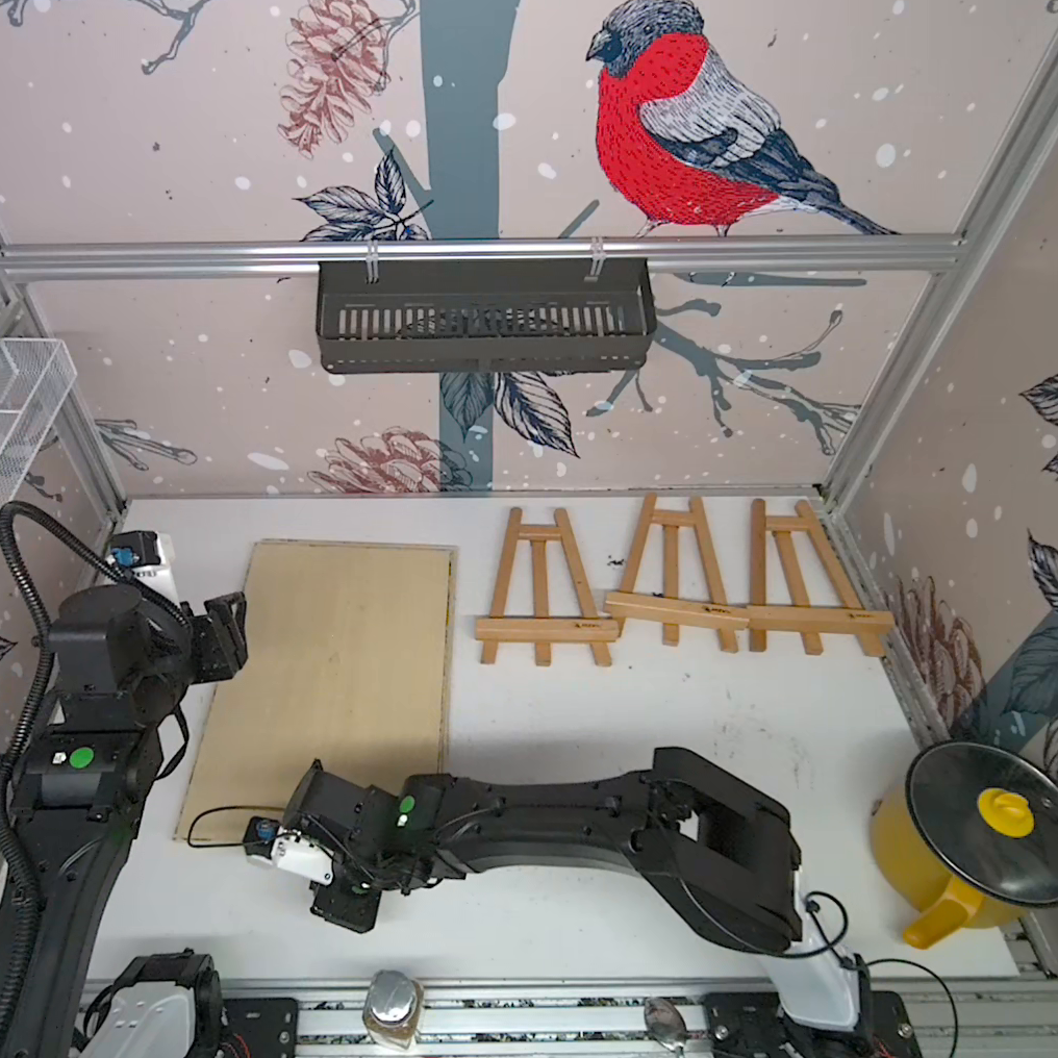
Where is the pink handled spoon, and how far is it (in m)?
(665, 1018), 0.769 m
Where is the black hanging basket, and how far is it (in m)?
(370, 323), 0.953 m
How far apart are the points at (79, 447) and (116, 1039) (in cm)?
85.5
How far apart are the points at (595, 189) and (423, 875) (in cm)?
79.0
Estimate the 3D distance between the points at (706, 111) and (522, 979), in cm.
97.1
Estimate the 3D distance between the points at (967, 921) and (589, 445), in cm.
76.5
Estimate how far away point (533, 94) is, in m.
0.838
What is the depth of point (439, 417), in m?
1.164
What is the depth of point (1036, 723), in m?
0.838
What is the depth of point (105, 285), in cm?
100.7
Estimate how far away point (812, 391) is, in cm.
112.4
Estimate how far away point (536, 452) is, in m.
1.224
